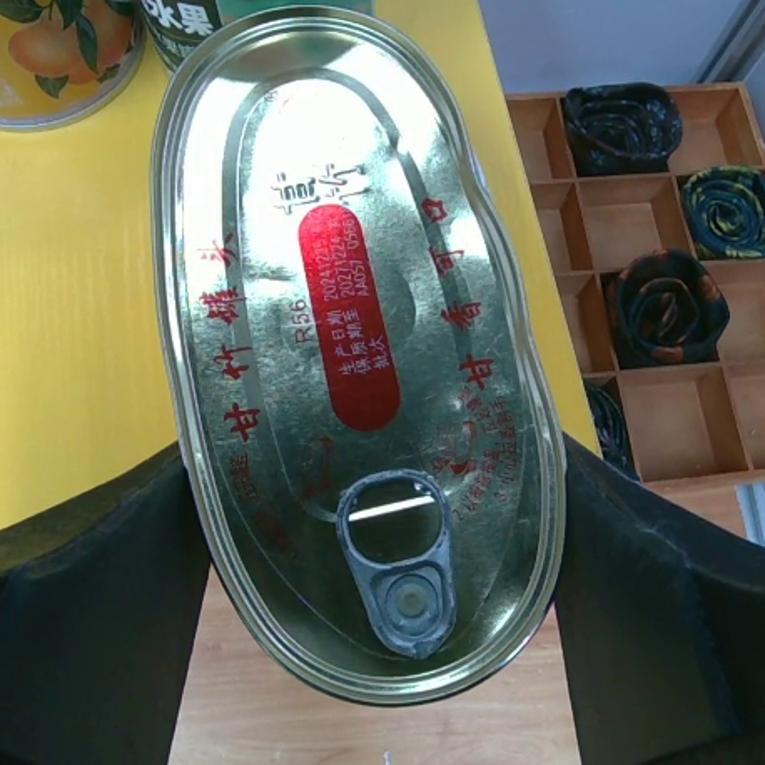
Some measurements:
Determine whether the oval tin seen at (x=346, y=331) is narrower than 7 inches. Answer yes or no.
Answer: yes
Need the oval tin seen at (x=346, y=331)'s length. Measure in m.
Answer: Somewhere around 0.140 meters.
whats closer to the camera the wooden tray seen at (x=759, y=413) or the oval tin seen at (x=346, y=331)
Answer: the oval tin
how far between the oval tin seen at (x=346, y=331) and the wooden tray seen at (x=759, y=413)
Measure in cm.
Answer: Just about 50.1 centimeters.
